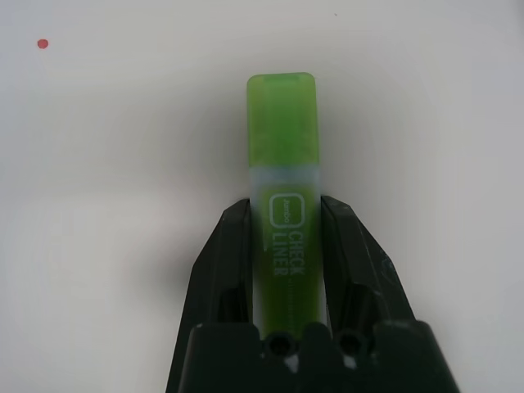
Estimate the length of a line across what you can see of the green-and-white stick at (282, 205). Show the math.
Physical size ≈ 2.3 cm
Endpoints: (252, 206), (320, 204)
Apparent size = √((320 - 252)² + (206 - 204)²) = 68 px
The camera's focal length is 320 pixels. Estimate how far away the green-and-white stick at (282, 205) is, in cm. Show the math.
Distance from the camera = focal length · physical size / apparent size = 320 · 2.3 / 68 = 10.8 cm
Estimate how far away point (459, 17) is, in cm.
12.7
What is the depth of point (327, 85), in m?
0.125
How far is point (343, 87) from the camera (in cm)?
12.5
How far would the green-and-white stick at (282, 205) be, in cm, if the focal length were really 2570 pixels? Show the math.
Distance from the camera = focal length · physical size / apparent size = 2570 · 2.3 / 68 = 86.9 cm
